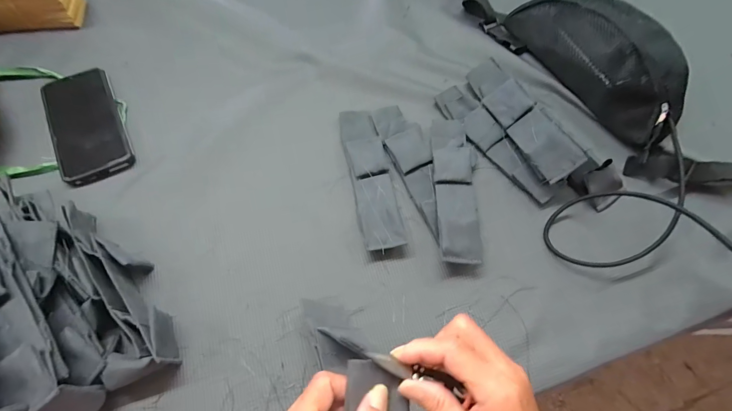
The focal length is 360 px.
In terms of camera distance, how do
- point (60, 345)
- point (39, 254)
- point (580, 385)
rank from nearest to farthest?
point (60, 345) → point (39, 254) → point (580, 385)

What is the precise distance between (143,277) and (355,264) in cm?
22.6

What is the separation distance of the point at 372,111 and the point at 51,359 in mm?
412

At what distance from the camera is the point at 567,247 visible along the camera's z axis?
0.422m

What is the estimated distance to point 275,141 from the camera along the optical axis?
0.470 meters

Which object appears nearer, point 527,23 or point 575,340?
point 575,340

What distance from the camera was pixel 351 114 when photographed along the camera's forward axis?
18.95 inches

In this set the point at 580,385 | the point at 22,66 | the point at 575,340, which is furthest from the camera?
the point at 580,385

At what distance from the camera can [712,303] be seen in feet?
1.334

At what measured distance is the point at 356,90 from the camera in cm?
50.0

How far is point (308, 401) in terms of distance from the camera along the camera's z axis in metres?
0.219

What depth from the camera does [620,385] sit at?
1124mm

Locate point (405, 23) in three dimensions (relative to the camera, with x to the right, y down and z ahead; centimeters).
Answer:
(6.5, -29.6, 58.0)

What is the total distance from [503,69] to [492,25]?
5.94 inches

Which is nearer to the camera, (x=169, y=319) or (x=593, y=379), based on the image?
(x=169, y=319)

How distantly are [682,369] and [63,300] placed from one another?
5.224 ft

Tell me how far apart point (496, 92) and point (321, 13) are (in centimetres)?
30.7

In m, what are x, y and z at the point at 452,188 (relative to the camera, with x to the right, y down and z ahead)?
(0.103, -0.020, 0.427)

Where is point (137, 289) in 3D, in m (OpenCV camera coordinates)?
(-0.237, 0.087, 0.370)

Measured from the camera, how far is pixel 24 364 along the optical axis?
10.57 inches

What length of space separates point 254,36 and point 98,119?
24.6 cm

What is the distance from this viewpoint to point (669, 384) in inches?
44.18

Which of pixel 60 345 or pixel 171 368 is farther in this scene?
pixel 171 368
